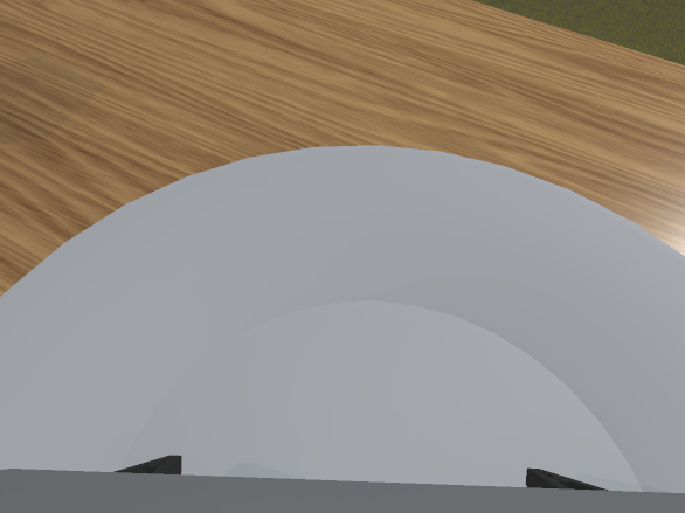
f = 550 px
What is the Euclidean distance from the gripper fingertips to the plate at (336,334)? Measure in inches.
Approx. 1.7 inches

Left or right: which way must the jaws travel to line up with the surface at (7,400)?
Left

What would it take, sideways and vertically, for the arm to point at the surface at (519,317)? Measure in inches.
2.0 inches to the right, 1.2 inches up

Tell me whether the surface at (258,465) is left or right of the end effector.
Left

